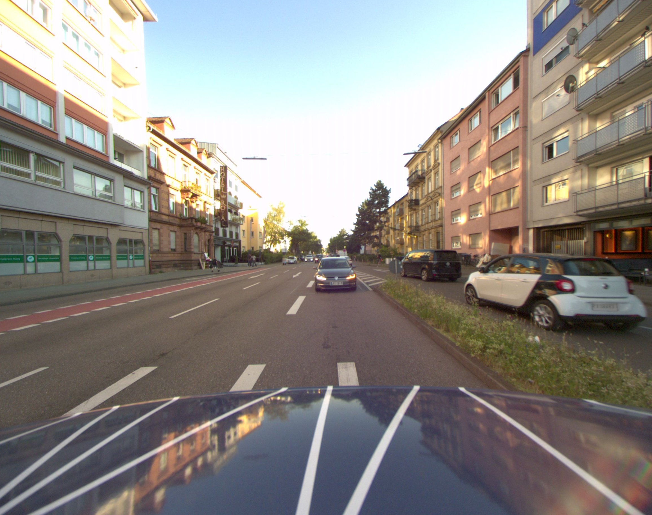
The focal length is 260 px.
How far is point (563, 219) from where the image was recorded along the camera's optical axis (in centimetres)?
1509

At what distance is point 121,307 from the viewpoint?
9.28 meters

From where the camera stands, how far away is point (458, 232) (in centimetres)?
2770

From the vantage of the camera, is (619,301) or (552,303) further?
(552,303)

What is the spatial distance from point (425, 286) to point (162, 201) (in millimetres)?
24662

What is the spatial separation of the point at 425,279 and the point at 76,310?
15.4m

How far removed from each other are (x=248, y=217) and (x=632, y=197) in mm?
49213

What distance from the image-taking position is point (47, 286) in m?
14.5

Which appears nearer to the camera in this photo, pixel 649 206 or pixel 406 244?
pixel 649 206

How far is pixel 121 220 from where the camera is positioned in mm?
19131

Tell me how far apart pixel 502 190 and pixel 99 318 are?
2521 centimetres

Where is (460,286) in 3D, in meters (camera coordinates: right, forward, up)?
(6.97, 13.10, -1.51)

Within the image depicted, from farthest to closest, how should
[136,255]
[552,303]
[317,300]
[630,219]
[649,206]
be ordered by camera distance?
[136,255], [630,219], [649,206], [317,300], [552,303]

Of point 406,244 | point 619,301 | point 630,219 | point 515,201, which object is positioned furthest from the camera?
point 406,244

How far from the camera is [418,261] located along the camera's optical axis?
51.0 feet

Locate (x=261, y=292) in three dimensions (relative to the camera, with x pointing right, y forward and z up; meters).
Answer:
(-3.10, 12.30, -1.66)

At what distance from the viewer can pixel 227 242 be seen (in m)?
39.9

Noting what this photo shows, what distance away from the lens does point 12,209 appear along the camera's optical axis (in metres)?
12.6

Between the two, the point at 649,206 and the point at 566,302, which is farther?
the point at 649,206

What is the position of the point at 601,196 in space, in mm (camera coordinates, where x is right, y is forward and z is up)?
(13358, 12178, 2955)

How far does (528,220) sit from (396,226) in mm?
37149

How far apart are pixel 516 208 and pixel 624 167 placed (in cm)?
629

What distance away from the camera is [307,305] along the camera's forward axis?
869cm
